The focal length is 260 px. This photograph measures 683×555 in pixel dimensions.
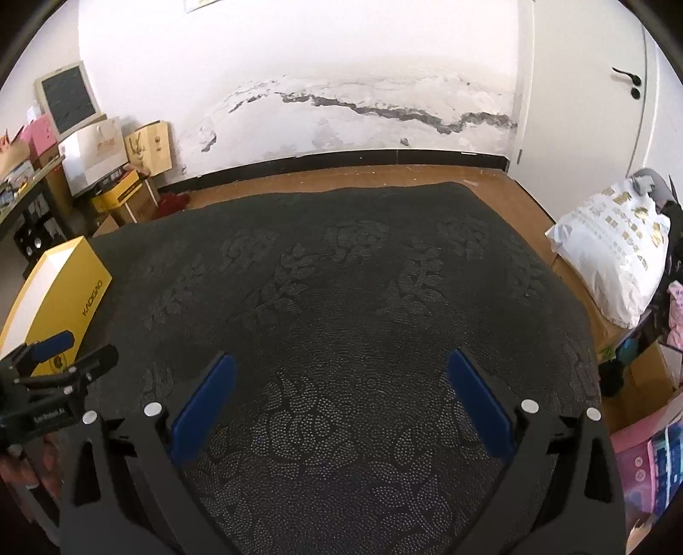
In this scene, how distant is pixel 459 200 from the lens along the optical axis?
1.333 feet

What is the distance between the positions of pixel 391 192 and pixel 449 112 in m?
1.272

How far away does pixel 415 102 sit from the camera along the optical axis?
119.1cm

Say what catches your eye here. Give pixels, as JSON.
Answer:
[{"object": "white sack", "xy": [610, 264]}]

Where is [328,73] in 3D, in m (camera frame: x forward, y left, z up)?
(1.071, 0.078, 1.109)

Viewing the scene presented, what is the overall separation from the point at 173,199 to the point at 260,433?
1607 mm

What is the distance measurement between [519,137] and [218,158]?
1.901 m

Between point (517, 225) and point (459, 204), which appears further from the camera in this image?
point (517, 225)

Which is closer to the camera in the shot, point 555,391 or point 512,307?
point 555,391

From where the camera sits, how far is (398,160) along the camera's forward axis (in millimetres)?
1465

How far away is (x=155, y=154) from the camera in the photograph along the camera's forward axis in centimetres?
114.7

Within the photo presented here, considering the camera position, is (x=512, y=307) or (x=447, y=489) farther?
(x=512, y=307)

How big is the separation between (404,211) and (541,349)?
0.277m

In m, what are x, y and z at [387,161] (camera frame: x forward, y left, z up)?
(1.473, -0.276, 0.733)

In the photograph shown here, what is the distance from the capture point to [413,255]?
31.9 cm

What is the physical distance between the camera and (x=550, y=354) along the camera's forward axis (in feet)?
0.681

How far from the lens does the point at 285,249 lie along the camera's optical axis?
0.345 meters

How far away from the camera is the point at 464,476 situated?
0.150 m
